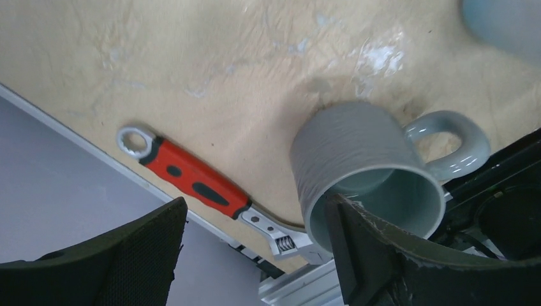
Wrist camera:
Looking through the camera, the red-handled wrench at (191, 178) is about 25 cm away.
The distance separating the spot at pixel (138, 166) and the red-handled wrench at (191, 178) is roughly 6 cm.
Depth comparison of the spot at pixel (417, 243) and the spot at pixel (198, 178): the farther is the spot at pixel (198, 178).
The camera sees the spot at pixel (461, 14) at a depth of 19 cm.
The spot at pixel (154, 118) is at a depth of 23 cm.
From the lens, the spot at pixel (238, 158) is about 26 cm away.
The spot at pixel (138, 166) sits 26 cm from the camera.
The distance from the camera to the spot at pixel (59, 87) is 22 cm.
